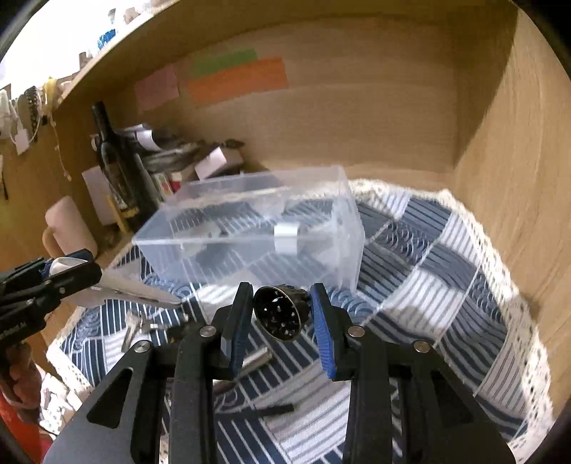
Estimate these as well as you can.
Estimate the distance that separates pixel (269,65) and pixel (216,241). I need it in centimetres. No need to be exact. 33 centimetres.
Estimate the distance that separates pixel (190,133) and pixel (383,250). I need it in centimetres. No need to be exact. 45 centimetres.
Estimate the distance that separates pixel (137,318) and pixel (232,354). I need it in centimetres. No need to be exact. 23 centimetres.
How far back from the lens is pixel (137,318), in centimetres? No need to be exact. 22 centimetres.
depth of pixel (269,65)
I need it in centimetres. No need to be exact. 31 centimetres.
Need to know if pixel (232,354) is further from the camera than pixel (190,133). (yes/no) No.
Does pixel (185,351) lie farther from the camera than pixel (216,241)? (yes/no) No.
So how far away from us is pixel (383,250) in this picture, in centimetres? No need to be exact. 26 centimetres.
